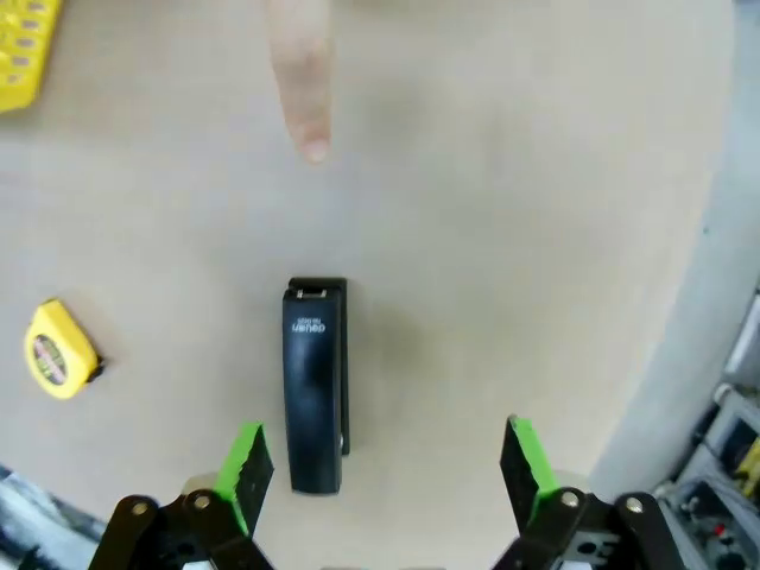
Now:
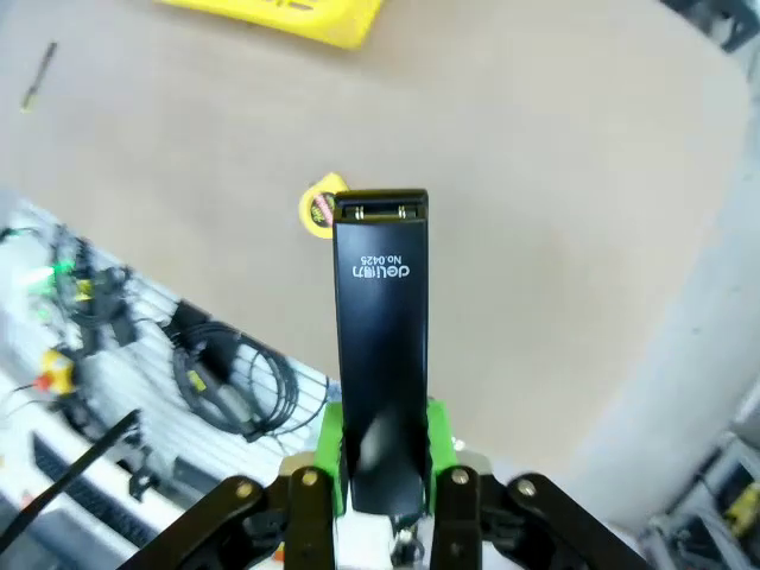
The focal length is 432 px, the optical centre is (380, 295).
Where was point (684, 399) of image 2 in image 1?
[668, 364]
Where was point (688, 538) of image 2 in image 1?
[698, 505]
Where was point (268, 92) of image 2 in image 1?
out of view
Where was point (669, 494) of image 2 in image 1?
[670, 461]
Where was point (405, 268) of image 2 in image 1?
moved
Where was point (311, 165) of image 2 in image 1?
[28, 293]
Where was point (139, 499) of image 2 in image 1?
out of view
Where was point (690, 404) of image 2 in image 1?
[675, 367]
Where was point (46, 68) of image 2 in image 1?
out of view
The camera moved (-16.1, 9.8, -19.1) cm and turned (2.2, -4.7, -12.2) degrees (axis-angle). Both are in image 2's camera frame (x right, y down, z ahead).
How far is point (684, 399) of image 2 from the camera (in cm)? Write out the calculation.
In image 1: (668, 364)
Lens distortion: too large to triangulate
Depth by eye ≈ 135.8 cm
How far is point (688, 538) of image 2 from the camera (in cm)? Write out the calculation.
In image 1: (698, 505)
Lens distortion: too large to triangulate
Depth by eye ≈ 127.1 cm
